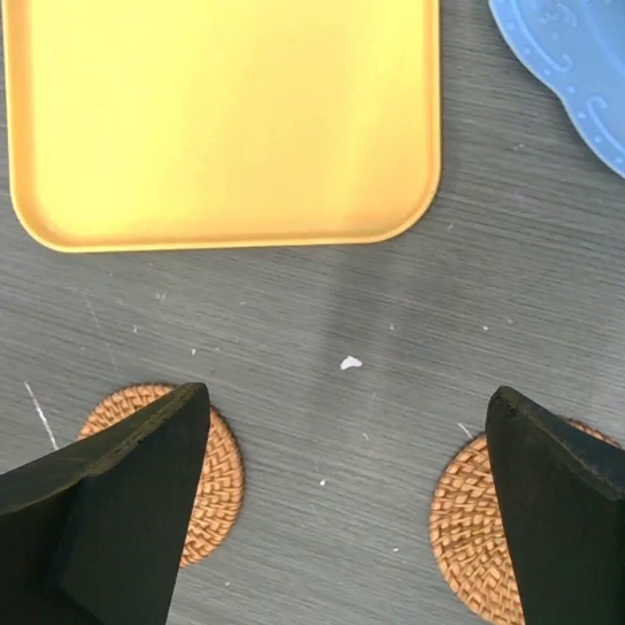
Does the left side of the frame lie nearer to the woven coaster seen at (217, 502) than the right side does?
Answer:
yes
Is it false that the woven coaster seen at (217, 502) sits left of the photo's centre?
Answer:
no
